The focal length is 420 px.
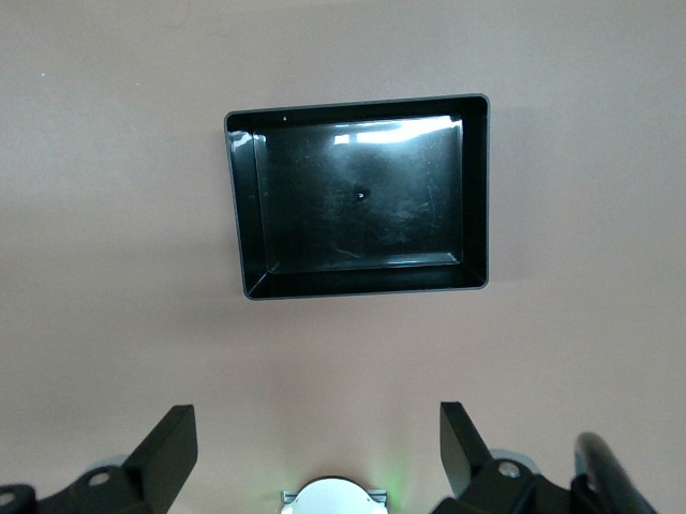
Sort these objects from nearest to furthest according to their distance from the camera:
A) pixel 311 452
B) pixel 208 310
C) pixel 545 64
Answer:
pixel 545 64 < pixel 208 310 < pixel 311 452

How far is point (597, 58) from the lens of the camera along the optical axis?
561 mm

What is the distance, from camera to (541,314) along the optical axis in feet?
2.10

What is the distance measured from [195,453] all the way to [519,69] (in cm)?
61.2

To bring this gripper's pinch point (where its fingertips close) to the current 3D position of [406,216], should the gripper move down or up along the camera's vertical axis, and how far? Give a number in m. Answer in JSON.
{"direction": "up", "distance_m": 0.122}

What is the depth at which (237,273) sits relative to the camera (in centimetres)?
65.0

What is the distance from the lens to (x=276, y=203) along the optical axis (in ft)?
2.05

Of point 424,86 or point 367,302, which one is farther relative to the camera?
point 367,302

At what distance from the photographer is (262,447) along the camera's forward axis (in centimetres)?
71.3

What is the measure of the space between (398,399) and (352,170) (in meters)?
0.38

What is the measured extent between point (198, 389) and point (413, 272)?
1.340 feet

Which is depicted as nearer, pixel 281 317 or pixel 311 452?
pixel 281 317

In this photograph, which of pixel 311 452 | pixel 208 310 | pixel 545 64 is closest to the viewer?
pixel 545 64

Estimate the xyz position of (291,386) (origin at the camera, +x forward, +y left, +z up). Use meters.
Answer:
(0.686, 0.091, -0.211)

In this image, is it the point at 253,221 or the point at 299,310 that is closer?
the point at 253,221

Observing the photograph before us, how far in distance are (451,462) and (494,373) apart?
1.907 feet

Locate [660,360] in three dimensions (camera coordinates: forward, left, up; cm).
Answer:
(64.8, -49.7, -16.1)

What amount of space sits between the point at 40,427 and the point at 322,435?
497 mm

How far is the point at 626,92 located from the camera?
22.39 inches

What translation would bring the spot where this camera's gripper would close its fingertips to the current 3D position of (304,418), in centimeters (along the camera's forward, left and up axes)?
(53.3, 5.8, -20.9)

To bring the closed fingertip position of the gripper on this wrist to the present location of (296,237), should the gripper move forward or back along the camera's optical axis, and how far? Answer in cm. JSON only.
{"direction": "forward", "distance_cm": 47.0}

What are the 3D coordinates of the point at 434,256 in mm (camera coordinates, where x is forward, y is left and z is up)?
(631, -135, 3)

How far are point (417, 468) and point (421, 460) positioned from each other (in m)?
0.02

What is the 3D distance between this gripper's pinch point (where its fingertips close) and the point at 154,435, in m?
0.06

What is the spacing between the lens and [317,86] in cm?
58.5

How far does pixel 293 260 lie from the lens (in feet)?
2.10

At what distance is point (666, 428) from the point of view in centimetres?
67.3
